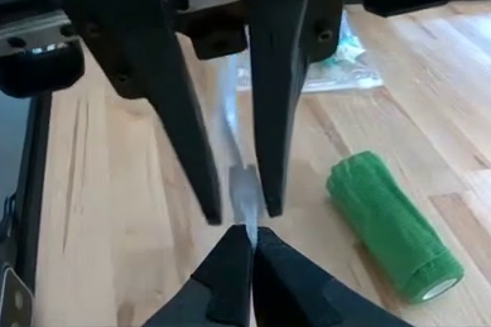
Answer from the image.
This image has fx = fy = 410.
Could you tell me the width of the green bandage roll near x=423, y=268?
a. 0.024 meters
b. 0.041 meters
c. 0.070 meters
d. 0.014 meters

b. 0.041 meters

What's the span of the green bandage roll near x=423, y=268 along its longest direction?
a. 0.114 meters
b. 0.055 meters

a. 0.114 meters

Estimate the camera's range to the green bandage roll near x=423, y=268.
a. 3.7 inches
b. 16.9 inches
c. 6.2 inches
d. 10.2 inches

d. 10.2 inches

